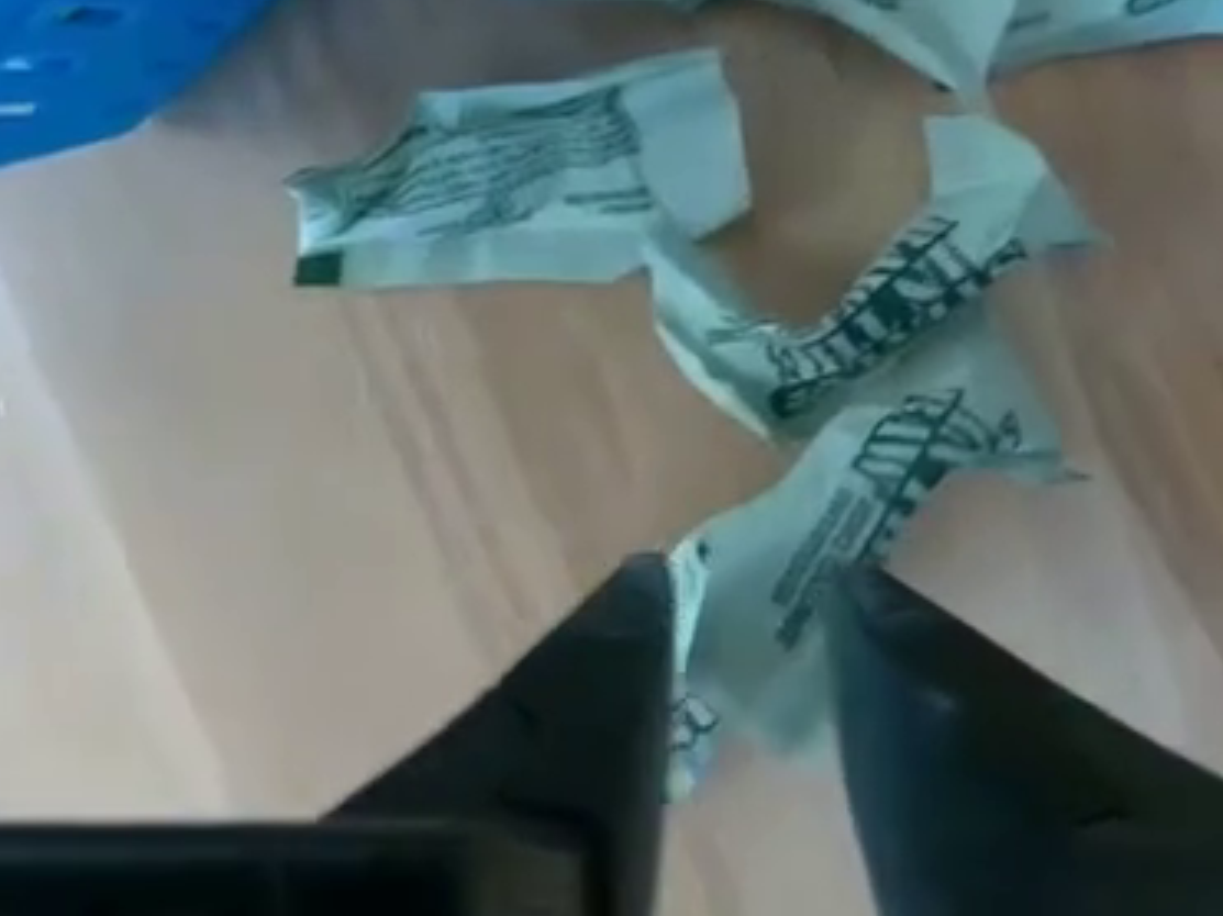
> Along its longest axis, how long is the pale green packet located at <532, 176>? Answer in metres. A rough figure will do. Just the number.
0.06
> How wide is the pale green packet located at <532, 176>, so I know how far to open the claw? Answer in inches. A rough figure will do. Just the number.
1
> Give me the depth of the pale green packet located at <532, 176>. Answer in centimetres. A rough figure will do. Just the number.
13
